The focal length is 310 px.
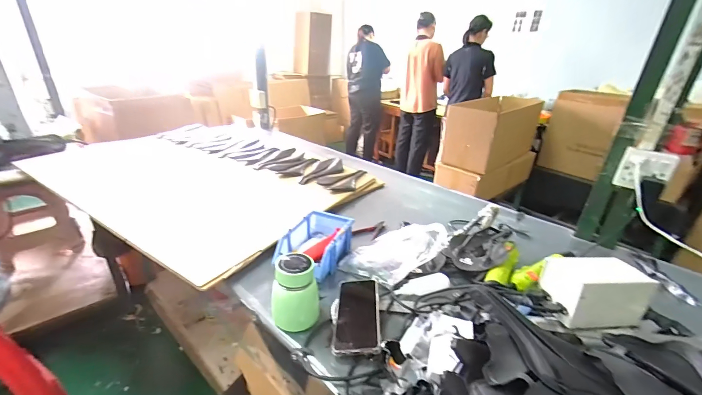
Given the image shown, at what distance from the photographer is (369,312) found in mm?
560

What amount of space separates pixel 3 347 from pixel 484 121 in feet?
7.143

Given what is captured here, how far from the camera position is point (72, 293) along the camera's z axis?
1.460 m

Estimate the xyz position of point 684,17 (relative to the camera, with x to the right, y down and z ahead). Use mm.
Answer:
(698, -378, 658)

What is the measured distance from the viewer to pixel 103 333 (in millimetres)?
1507

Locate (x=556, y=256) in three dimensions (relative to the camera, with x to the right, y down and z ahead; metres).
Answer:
(0.468, 0.135, 0.716)

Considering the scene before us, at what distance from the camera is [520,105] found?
2.387 meters

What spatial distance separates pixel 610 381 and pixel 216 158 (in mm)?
1322

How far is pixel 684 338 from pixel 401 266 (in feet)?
1.689

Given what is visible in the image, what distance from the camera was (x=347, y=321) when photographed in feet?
1.789

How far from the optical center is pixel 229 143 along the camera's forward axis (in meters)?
1.437

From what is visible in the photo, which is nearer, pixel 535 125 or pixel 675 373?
pixel 675 373

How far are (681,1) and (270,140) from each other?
52.61 inches

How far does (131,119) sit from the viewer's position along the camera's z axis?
191.2 cm

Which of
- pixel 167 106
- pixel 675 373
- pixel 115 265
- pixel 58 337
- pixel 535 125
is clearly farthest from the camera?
pixel 535 125

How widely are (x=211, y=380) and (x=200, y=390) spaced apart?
0.704ft

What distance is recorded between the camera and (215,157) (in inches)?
51.23

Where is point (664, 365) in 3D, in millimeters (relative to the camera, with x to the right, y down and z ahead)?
(435, 234, 436)

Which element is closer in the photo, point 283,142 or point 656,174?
point 656,174

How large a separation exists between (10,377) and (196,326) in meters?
0.560

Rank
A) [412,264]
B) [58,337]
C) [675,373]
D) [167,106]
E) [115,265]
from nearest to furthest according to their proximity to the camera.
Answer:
1. [675,373]
2. [412,264]
3. [58,337]
4. [115,265]
5. [167,106]

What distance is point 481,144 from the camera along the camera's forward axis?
1.782 m

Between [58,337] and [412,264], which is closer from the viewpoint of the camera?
[412,264]
